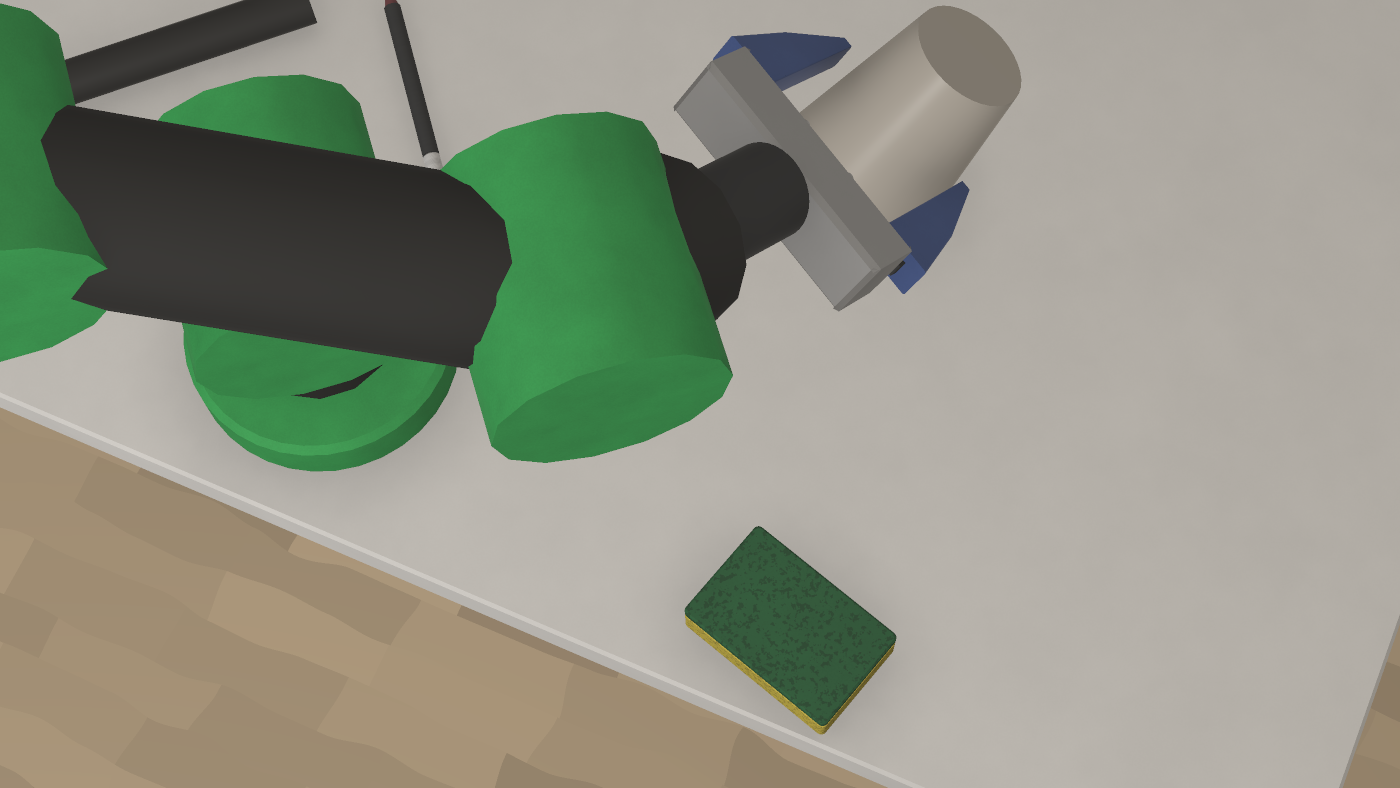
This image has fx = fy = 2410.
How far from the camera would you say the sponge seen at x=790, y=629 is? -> About 1.21m
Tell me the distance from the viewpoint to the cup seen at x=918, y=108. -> About 1.21m
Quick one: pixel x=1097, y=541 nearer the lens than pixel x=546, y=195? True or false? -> False
